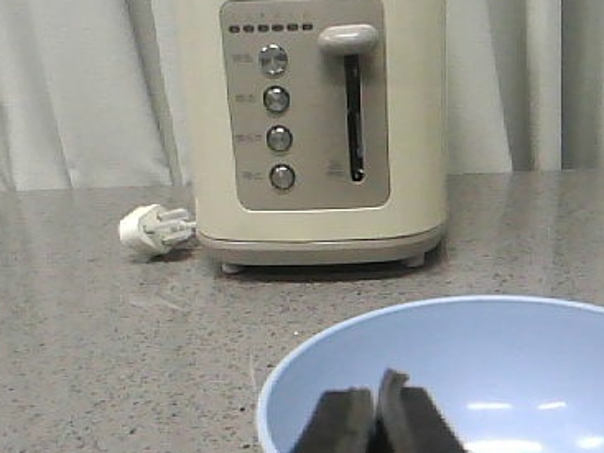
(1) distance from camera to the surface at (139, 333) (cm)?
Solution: about 41.2 cm
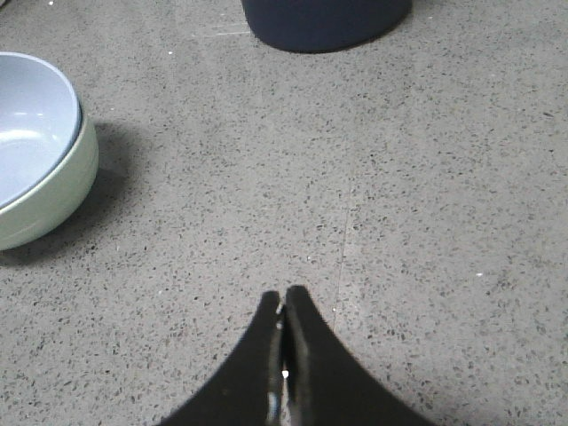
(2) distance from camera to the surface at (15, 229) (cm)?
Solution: about 25.6 cm
